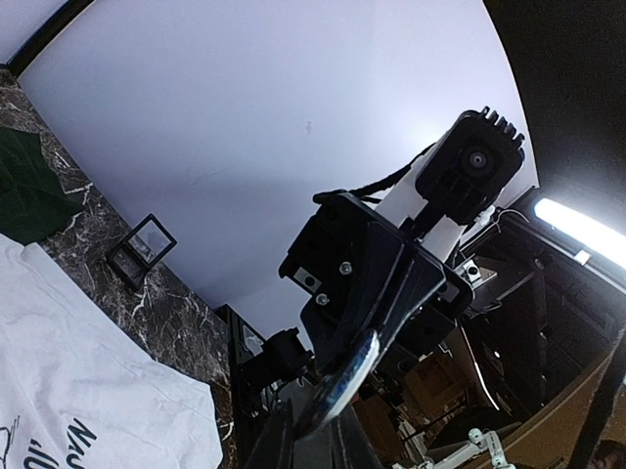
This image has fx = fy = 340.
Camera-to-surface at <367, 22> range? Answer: 23 in
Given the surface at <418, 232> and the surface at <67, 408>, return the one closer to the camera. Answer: the surface at <418, 232>
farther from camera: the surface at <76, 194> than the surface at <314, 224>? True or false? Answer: true
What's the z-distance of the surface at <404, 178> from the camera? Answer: 7 in
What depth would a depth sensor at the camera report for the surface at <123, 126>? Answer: 22 in
